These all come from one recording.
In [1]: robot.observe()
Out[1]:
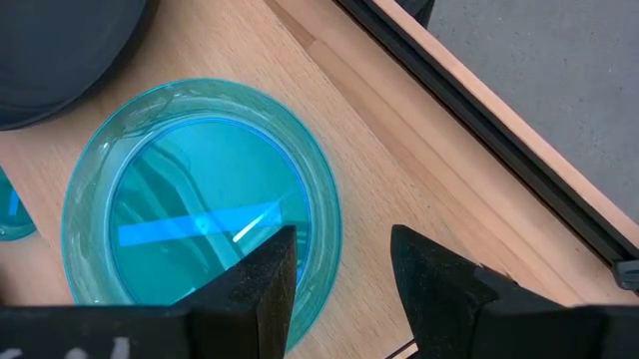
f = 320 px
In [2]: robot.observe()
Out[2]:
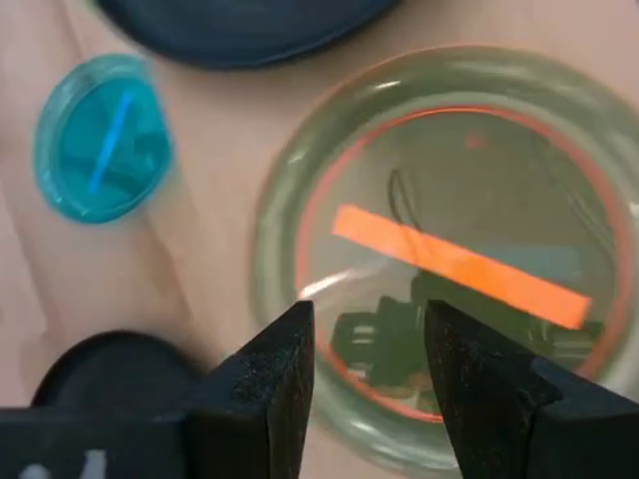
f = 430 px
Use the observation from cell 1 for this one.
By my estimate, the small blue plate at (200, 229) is 18.0 cm from the camera.
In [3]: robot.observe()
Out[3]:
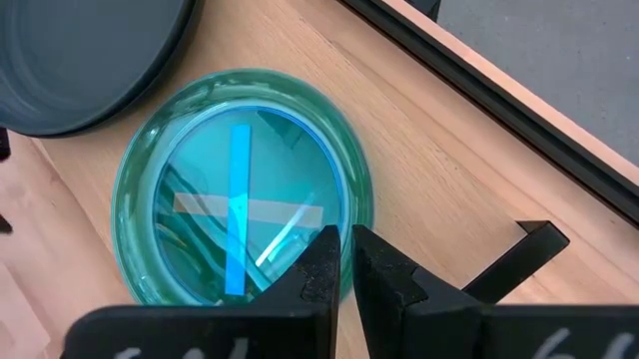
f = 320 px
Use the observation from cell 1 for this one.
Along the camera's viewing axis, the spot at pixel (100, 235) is 18.4 cm out.
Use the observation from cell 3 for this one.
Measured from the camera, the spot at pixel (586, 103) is 103.2 cm away.
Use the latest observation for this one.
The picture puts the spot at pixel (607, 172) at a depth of 26.5 cm.
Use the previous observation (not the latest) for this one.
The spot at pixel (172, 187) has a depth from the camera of 38.0 cm.
